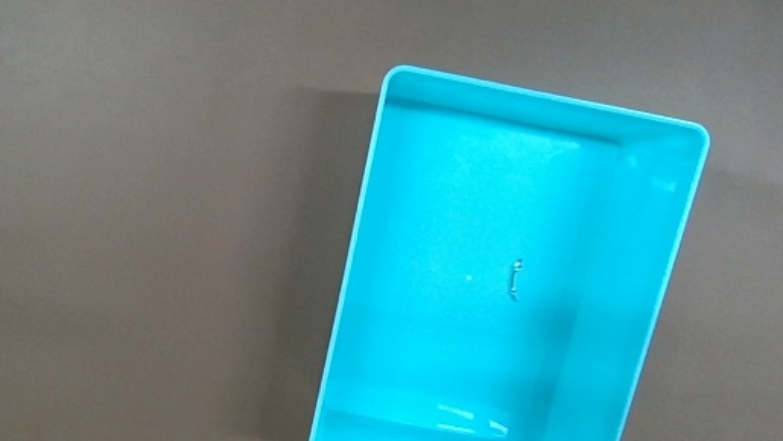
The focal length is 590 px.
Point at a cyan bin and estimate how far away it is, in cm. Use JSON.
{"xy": [455, 222], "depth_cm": 53.8}
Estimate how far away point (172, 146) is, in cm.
53.0
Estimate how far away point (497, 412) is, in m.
0.567
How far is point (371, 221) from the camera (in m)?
0.539
